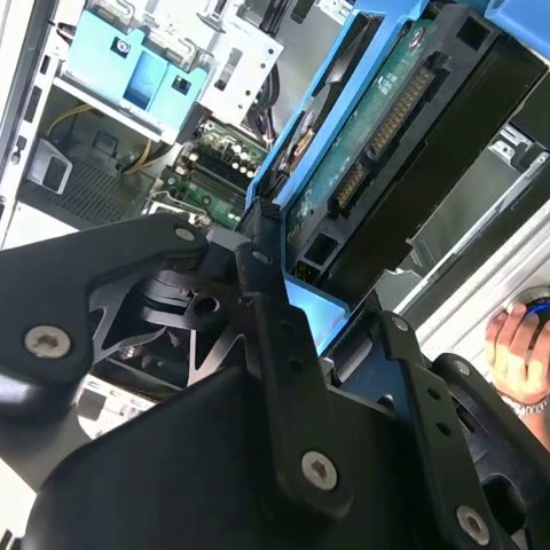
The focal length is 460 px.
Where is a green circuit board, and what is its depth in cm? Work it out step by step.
Position in the image: (364, 125)
Endpoints: (295, 240), (434, 23)
Size in pixels = sqrt((434 - 295)**2 + (240 - 23)**2) = 258 px
Real size ~ 6.6 cm
Distance from the camera = focal length * real size / size in pixels = 460 * 6.6 / 258 = 11.8 cm
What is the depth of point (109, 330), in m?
0.10
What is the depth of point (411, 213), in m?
0.12
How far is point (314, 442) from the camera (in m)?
0.07
